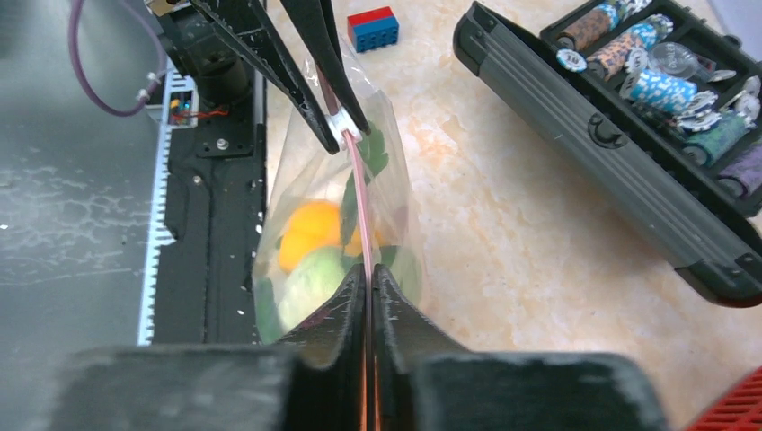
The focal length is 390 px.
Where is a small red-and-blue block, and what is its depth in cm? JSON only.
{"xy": [371, 26], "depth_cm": 53.2}
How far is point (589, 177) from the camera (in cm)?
32.8
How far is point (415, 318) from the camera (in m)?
0.093
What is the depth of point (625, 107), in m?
0.473
